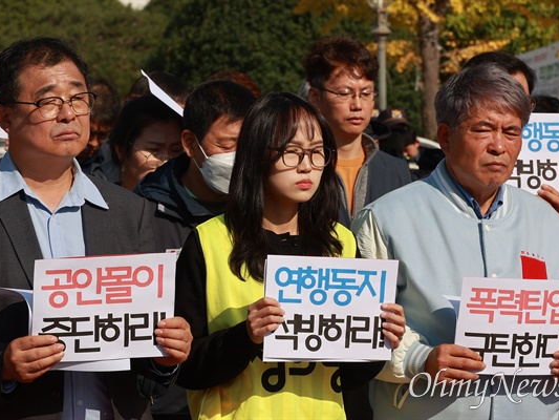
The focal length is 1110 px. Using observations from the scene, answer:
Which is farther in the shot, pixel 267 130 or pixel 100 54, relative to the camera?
pixel 100 54

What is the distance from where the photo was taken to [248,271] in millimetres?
4035

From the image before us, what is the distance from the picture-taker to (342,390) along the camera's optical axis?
413 centimetres

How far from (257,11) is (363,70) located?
27.2 m

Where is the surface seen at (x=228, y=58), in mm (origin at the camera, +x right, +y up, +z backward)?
(-1530, 4513, -32992)

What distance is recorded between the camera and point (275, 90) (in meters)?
4.42

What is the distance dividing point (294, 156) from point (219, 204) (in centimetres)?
121

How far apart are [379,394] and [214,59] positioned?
29335mm

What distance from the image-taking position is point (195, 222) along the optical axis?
16.8ft

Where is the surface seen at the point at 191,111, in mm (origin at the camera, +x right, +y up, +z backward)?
(-422, 469, -5303)

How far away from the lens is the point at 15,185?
13.2ft

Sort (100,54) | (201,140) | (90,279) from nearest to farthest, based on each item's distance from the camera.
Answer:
(90,279)
(201,140)
(100,54)

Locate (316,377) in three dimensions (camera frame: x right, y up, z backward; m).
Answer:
(0.13, -0.61, -4.04)

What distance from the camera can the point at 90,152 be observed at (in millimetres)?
6822

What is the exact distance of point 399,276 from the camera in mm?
4280

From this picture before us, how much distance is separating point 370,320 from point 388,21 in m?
18.7

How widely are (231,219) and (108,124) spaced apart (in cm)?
311

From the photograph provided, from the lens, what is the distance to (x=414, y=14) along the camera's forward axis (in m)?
20.2

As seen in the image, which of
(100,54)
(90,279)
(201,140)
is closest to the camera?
(90,279)

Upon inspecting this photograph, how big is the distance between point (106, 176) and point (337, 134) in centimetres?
142

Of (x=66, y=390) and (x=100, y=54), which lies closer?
(x=66, y=390)

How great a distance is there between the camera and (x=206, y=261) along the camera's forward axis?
4026 millimetres
